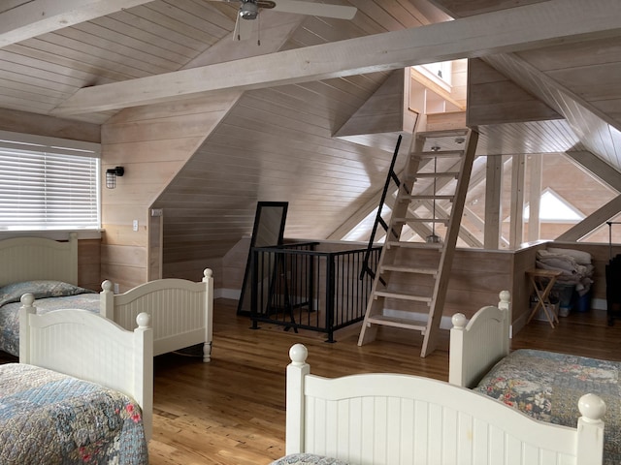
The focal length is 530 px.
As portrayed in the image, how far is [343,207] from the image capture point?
28.0 feet

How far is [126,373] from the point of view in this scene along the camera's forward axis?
245 cm

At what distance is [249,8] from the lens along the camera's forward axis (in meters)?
2.38

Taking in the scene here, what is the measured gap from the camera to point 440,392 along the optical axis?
5.26ft

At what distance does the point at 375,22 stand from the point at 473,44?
2.49 metres

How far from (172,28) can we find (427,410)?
378cm

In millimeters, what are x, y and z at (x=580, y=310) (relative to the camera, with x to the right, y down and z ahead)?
(3459, 1000, 6727)

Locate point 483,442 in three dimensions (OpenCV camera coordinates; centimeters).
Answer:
(50, 61, 153)

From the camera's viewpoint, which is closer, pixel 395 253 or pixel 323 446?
pixel 323 446

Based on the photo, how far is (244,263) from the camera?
731cm

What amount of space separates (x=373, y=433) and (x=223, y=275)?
602 centimetres

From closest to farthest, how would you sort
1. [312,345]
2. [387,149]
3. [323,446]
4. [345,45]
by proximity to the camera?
[323,446], [345,45], [312,345], [387,149]

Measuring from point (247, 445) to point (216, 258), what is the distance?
472cm

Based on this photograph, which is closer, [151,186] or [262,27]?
[262,27]

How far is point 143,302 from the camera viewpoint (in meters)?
3.76

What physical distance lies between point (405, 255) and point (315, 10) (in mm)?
3717

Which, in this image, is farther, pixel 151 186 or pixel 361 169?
pixel 361 169

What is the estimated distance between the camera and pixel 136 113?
209 inches

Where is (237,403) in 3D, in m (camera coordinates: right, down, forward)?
(-0.49, 1.14, 3.49)

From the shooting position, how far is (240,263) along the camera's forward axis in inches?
290

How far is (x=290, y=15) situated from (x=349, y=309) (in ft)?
11.8

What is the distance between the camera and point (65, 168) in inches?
213

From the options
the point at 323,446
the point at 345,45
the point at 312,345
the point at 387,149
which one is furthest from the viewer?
the point at 387,149
